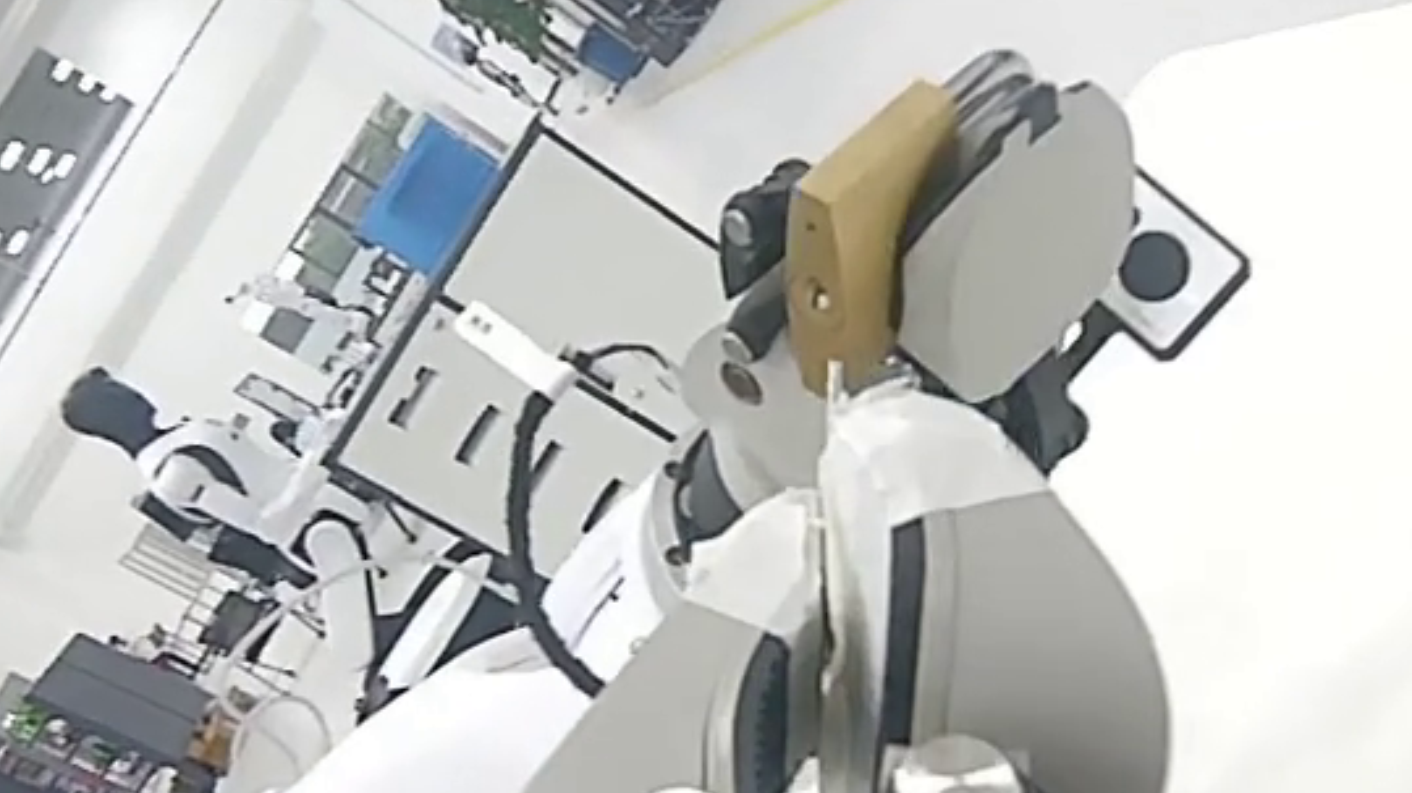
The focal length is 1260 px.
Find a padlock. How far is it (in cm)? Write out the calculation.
Position in the image: (860, 229)
Endpoints: (807, 391), (894, 97)
Size in pixels = √((894 - 807)² + (391 - 97)²) = 307 px
True size ≈ 5.1 cm
Distance from the camera = focal length · true size / size in pixels = 1260 · 5.1 / 307 = 20.9 cm
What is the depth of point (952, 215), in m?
0.202
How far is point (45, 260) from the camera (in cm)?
596.3
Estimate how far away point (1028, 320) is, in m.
0.223
